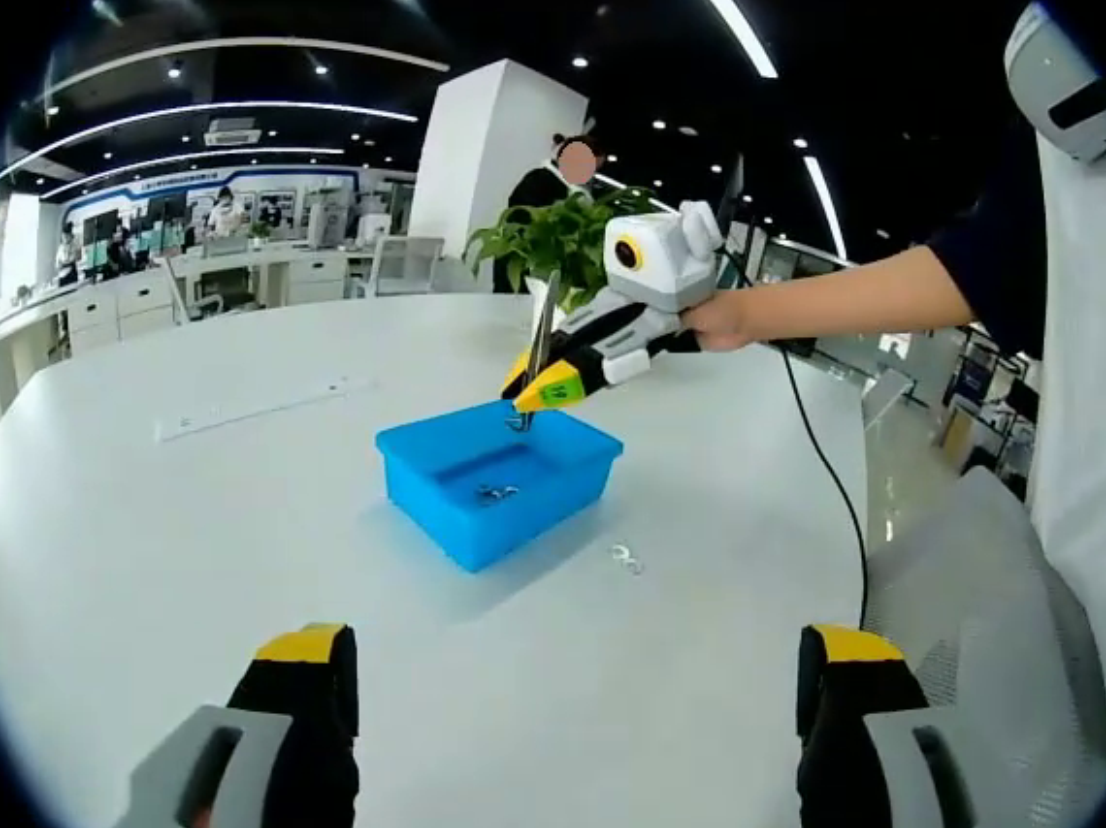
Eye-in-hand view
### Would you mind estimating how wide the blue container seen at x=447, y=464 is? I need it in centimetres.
17.7 centimetres

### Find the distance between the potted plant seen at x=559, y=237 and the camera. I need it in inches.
24.5 inches

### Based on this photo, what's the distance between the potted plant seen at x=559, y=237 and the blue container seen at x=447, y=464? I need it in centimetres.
46.8 centimetres

